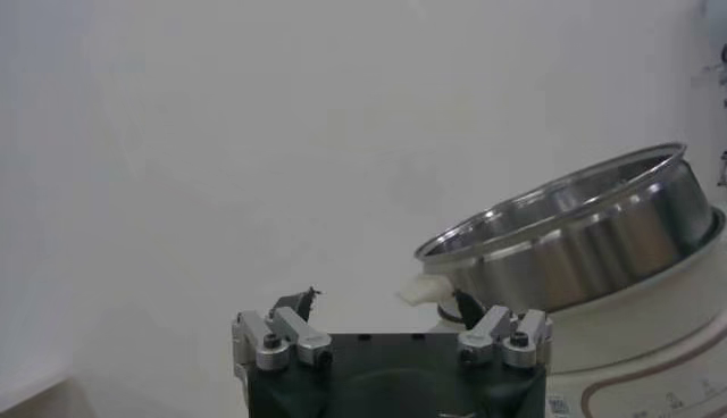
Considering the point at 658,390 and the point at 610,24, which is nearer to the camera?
the point at 658,390

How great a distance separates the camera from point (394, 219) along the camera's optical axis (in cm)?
70.4

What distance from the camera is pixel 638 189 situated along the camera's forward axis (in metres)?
0.287

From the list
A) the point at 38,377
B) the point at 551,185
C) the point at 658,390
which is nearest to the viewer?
the point at 658,390

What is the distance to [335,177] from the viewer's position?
0.695 meters

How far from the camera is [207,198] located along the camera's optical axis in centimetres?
67.2

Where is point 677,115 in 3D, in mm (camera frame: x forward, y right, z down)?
(758, 640, -195)

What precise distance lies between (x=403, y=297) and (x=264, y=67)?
0.504 metres

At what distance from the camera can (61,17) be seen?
2.076ft

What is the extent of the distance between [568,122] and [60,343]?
3.364ft

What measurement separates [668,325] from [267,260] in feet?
1.880

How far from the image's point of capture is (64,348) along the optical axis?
2.124 ft

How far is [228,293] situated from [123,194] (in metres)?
0.254

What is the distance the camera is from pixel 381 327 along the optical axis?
2.297ft

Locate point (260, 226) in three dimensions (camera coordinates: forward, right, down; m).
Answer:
(0.682, -0.191, 0.029)

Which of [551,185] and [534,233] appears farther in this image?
[551,185]

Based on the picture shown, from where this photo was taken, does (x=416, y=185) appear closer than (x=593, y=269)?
No

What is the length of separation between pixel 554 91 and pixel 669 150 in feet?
1.325

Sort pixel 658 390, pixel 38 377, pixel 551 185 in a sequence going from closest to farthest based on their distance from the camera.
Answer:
pixel 658 390 < pixel 551 185 < pixel 38 377

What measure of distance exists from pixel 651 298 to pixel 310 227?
51.8cm

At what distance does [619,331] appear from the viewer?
0.292 metres

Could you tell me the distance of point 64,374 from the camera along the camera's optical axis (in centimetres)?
64.7

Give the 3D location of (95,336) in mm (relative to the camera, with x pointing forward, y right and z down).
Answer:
(653, -476, 222)
